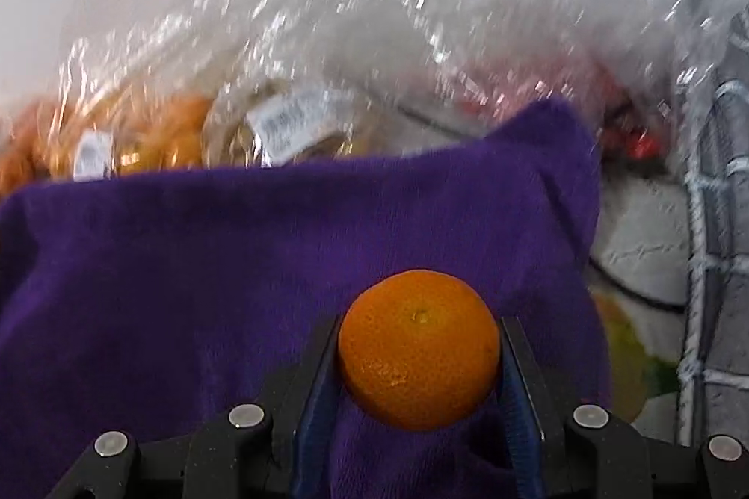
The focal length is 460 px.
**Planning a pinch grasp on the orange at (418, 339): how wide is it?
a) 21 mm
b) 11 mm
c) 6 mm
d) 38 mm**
d)

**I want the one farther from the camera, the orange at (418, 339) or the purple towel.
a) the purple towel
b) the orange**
a)

